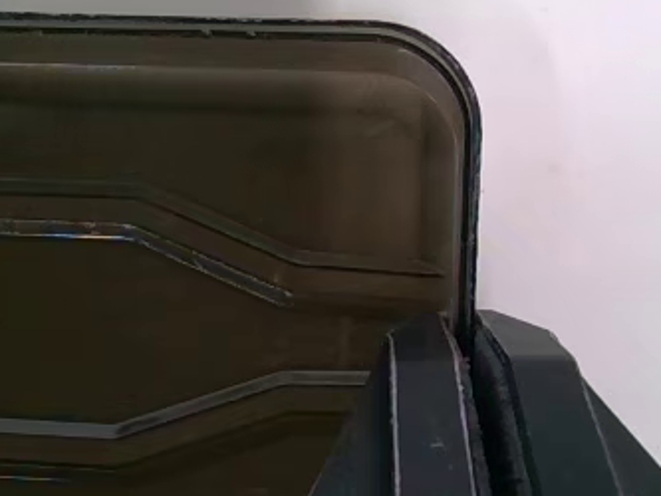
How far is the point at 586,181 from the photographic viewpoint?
0.120 metres

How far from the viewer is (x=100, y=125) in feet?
0.369

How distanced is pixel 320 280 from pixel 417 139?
0.023 m

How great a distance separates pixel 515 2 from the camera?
126mm

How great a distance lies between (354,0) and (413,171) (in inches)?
1.47

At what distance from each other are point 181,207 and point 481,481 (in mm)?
63

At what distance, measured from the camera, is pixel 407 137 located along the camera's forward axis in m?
0.107

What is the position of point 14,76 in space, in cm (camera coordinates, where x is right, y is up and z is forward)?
(-4.5, 2.4, 11.3)

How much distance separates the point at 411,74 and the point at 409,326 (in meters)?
0.040

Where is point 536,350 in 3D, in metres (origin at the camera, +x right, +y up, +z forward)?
(0.021, -0.010, 0.078)

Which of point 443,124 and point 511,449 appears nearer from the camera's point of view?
point 511,449

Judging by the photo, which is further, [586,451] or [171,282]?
[171,282]

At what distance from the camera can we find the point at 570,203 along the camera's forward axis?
120 mm

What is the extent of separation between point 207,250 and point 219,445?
0.027 m

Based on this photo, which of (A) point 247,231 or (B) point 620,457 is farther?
(A) point 247,231

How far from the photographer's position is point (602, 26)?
12.4 cm

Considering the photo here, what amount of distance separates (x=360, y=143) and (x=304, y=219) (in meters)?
0.013

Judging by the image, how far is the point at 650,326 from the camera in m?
0.116

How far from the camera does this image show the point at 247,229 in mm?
110

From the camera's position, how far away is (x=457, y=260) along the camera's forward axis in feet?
0.328

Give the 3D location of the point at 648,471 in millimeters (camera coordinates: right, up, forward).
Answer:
(27, -19, 65)
